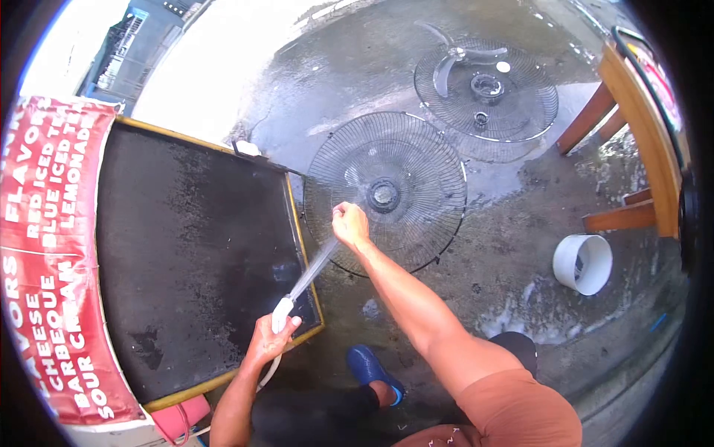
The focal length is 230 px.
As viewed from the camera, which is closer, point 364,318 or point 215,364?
point 215,364

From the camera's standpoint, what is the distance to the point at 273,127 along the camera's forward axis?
1001 millimetres

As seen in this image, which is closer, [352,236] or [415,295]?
[415,295]

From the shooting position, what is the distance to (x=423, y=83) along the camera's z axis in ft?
2.22

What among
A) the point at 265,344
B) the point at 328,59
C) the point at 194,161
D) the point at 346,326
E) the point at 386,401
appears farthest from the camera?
the point at 328,59

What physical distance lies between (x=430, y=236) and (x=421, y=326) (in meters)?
0.36

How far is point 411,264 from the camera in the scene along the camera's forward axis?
2.103 feet

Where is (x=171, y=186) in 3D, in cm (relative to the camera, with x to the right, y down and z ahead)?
(-39.4, -7.6, 39.8)

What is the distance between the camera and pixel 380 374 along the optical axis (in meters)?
0.62

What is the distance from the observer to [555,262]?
1.389 ft

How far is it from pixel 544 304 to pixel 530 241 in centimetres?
20.4

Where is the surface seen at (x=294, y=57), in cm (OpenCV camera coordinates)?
(-32.4, -99.5, 111.4)

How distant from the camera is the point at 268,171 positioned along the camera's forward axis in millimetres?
708

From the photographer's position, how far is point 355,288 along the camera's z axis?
73.3cm

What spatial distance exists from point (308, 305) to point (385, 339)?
27.5 centimetres

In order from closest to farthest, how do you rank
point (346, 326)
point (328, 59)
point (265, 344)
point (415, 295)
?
point (415, 295) < point (265, 344) < point (346, 326) < point (328, 59)

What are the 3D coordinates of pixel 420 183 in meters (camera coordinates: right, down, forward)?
(0.222, -0.114, 0.665)

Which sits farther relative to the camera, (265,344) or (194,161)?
(194,161)

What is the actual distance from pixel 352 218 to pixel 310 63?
101.6 cm

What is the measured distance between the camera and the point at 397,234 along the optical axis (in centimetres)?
68.4

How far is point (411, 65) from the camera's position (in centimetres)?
73.2

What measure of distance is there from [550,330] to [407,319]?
22.48 inches

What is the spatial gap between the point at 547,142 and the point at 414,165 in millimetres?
502
